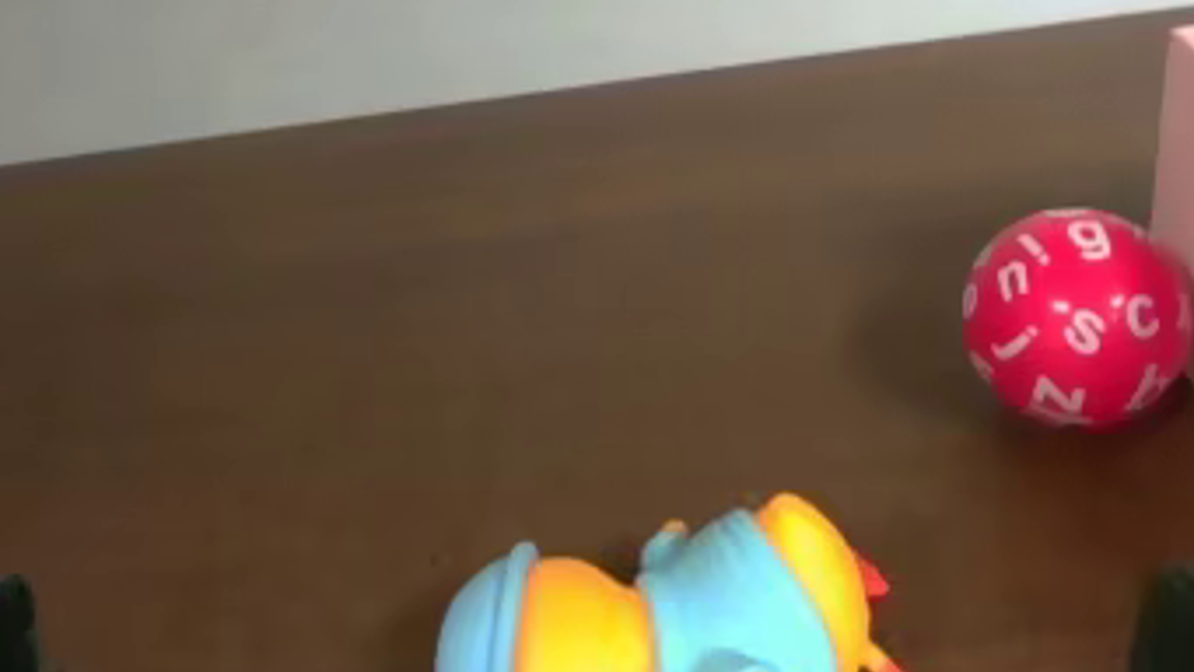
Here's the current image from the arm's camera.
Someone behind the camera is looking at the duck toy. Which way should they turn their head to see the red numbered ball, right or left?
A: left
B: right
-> B
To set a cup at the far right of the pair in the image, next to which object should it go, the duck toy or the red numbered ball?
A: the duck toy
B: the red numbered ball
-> B
